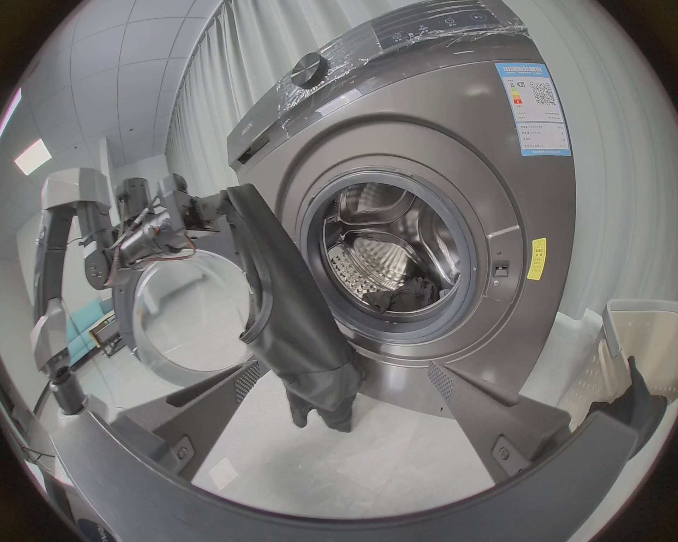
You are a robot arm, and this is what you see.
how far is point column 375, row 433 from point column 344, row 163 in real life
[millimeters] 629
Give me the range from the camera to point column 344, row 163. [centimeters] 25.1
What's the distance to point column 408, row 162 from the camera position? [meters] 0.203
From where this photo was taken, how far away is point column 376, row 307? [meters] 0.431
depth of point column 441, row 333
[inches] 11.0
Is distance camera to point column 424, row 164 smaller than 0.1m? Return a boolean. False
